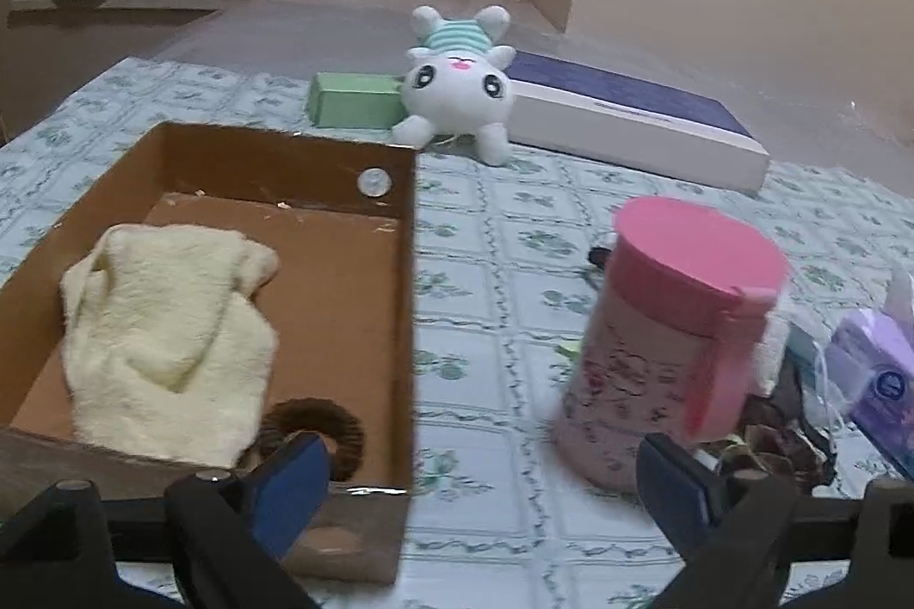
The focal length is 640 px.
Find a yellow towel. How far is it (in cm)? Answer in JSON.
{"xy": [175, 346], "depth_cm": 30.1}
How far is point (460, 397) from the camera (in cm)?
37.0
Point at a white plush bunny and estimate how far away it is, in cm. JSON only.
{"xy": [459, 88], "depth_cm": 65.7}
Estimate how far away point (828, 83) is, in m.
1.606
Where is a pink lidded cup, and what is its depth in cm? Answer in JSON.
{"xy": [665, 346], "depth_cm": 28.8}
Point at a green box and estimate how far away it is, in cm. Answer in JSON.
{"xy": [355, 101], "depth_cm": 69.6}
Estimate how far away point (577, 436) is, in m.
0.339
